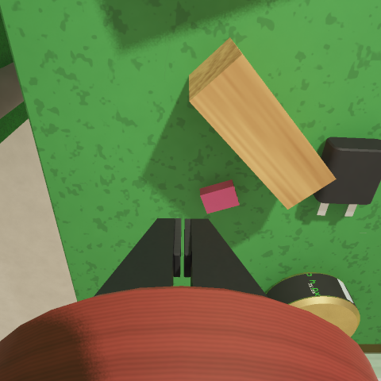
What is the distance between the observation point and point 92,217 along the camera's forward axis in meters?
0.267

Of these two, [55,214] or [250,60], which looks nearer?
[250,60]

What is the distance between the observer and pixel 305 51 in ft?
0.646

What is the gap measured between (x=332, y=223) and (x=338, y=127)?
0.088m

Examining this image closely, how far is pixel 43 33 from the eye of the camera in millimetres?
191

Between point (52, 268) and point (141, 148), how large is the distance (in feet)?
4.171

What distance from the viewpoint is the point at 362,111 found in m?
0.218

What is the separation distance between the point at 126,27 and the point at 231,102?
8.2cm

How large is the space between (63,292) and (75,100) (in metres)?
1.392

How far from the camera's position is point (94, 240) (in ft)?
0.921

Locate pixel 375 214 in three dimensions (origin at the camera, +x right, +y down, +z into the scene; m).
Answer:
(0.153, 0.020, 0.267)

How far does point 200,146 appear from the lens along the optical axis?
232 millimetres

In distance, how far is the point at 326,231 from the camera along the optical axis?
0.277m

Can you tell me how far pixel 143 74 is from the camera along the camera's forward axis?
0.668ft

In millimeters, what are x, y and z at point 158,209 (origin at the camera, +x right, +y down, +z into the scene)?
(-26, 15, 262)
